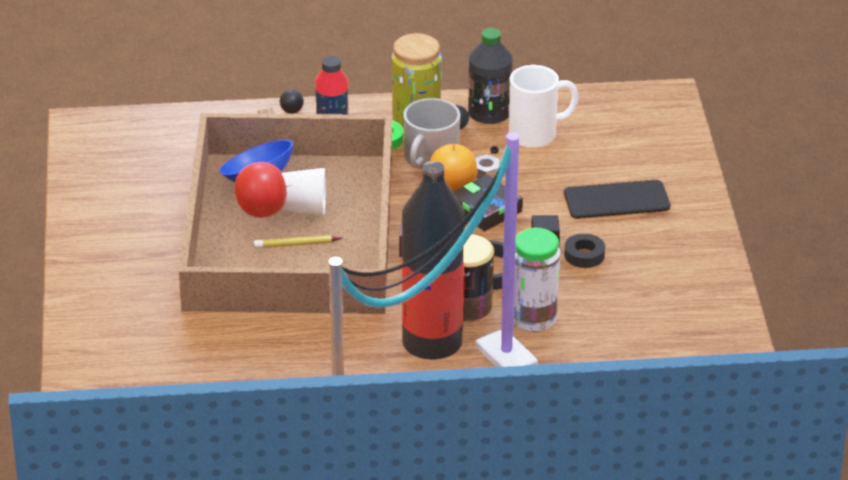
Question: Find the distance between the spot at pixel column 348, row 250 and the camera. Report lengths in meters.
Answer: Its depth is about 4.23 meters.

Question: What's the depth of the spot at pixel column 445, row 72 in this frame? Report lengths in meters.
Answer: The camera is 5.76 meters from the spot at pixel column 445, row 72.

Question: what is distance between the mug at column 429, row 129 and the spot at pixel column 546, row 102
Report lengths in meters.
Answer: Best guess: 0.20 meters.

